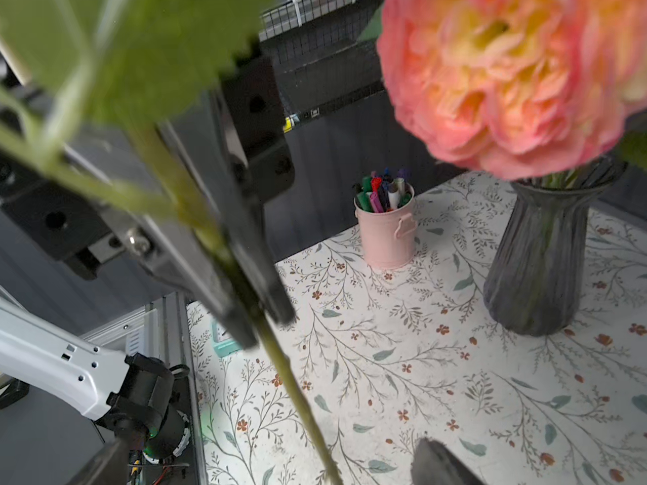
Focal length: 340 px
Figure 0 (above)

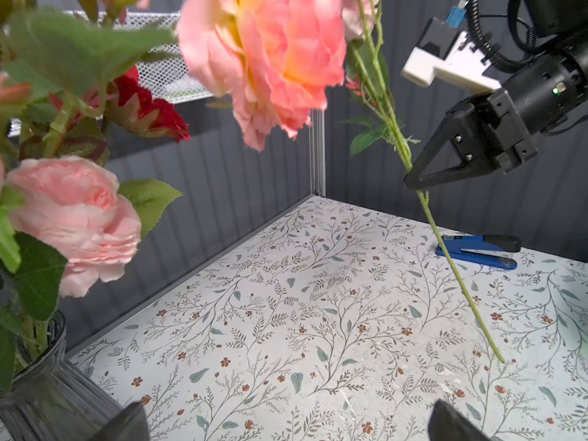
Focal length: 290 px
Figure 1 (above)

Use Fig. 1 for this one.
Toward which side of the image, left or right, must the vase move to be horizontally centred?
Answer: right
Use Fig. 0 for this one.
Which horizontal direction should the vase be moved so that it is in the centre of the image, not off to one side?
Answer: left
